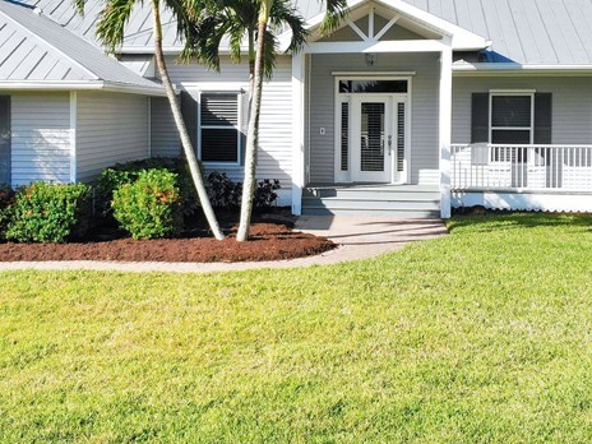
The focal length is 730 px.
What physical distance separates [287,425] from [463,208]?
11759 millimetres

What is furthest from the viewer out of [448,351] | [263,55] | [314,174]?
[314,174]

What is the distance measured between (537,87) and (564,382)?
12.2 m

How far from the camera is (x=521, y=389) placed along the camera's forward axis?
5846 mm

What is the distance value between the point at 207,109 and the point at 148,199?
4451mm

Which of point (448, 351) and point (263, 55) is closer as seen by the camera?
point (448, 351)

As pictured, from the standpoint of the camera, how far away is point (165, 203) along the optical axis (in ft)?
40.0

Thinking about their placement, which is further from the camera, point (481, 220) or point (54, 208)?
point (481, 220)

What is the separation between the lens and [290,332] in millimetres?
7322

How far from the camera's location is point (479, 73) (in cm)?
1602

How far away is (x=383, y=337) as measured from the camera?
7.14m

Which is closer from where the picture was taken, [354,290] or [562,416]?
[562,416]

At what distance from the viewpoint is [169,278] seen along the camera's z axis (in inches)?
380

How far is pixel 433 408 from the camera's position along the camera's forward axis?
5.48m

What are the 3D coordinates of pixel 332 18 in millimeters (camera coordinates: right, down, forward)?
(622, -3496, 12291)

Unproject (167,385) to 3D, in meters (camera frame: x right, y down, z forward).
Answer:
(-1.01, 1.26, 5.88)

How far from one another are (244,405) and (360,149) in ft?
40.2

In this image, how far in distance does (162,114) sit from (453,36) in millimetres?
6747

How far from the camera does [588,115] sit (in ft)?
55.4

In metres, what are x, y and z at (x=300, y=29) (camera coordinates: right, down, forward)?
(0.08, -3.36, 12.53)

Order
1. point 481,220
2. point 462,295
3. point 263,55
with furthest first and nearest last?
point 481,220 → point 263,55 → point 462,295

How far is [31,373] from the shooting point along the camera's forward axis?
6.13 meters

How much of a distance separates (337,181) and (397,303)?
9.12m
